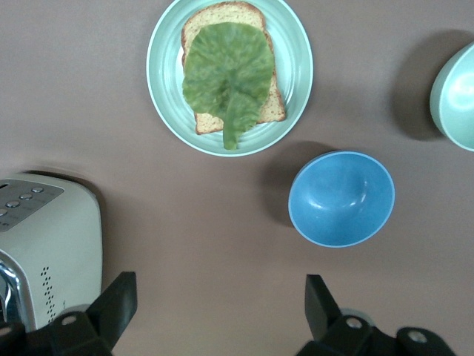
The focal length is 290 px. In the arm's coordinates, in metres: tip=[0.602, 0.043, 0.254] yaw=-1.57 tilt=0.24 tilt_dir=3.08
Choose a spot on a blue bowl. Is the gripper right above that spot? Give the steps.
Blue bowl: at (341, 198)
Going straight down, the gripper lands at: (234, 165)
Error right in the picture ≈ 0.153 m
Error up in the picture ≈ -0.047 m
Picture right, in the arm's axes = (cos(yaw), sin(yaw)) = (cos(-1.57), sin(-1.57)) = (0.001, -1.000)
Picture up, in the arm's axes = (-sin(yaw), cos(yaw)) = (1.000, 0.001)
Move = error right × picture right + error up × picture up = 0.153 × (0.001, -1.000) + (-0.047) × (1.000, 0.001) = (-0.047, -0.153) m
Target = tip + move = (0.602, 0.043) + (-0.047, -0.153) = (0.555, -0.110) m
Distance to move = √((-0.047)² + (-0.153)²) = 0.160 m
Lined up (within 0.02 m)? 0.160 ≥ 0.02, so no
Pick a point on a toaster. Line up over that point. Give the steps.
Toaster: at (44, 237)
Going straight down, the gripper lands at: (234, 165)
Error right in the picture ≈ -0.203 m
Error up in the picture ≈ -0.044 m
Picture right, in the arm's axes = (cos(yaw), sin(yaw)) = (cos(-1.57), sin(-1.57)) = (0.001, -1.000)
Picture up, in the arm's axes = (-sin(yaw), cos(yaw)) = (1.000, 0.001)
Move = error right × picture right + error up × picture up = -0.203 × (0.001, -1.000) + (-0.044) × (1.000, 0.001) = (-0.044, 0.203) m
Target = tip + move = (0.602, 0.043) + (-0.044, 0.203) = (0.558, 0.246) m
Distance to move = √((-0.044)² + 0.203²) = 0.208 m
Lined up before the move (within 0.02 m)? 0.208 ≥ 0.02, so no
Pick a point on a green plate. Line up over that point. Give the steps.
Green plate: at (298, 67)
Going straight down, the gripper lands at: (234, 165)
Error right in the picture ≈ 0.080 m
Error up in the picture ≈ 0.129 m
Picture right, in the arm's axes = (cos(yaw), sin(yaw)) = (cos(-1.57), sin(-1.57)) = (0.001, -1.000)
Picture up, in the arm's axes = (-sin(yaw), cos(yaw)) = (1.000, 0.001)
Move = error right × picture right + error up × picture up = 0.080 × (0.001, -1.000) + 0.129 × (1.000, 0.001) = (0.129, -0.080) m
Target = tip + move = (0.602, 0.043) + (0.129, -0.080) = (0.731, -0.037) m
Distance to move = √(0.129² + (-0.080)²) = 0.152 m
Lined up before the move (within 0.02 m)? 0.152 ≥ 0.02, so no
